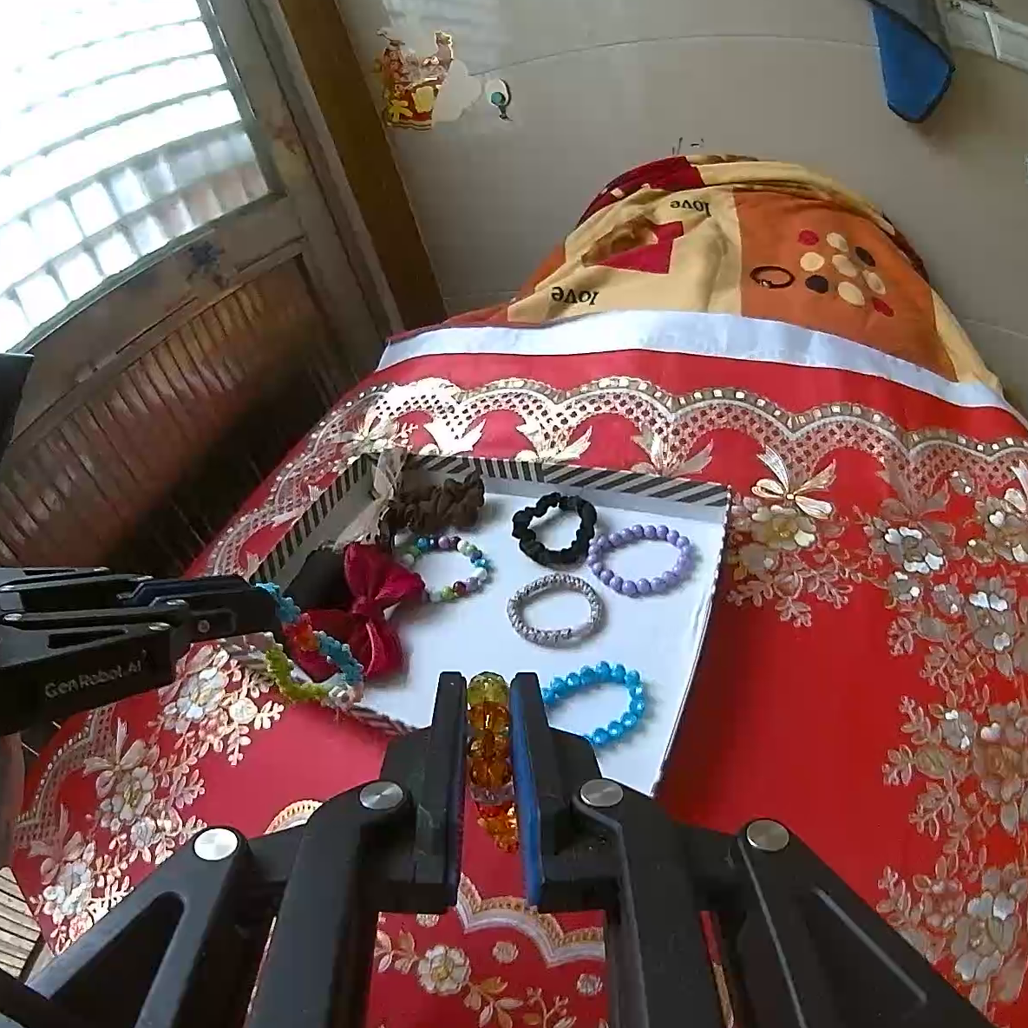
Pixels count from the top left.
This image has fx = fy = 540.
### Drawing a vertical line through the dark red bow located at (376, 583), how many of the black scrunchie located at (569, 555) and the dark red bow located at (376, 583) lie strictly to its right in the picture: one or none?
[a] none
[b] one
[b] one

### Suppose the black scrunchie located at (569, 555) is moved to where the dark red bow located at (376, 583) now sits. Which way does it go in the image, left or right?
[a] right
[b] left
[b] left

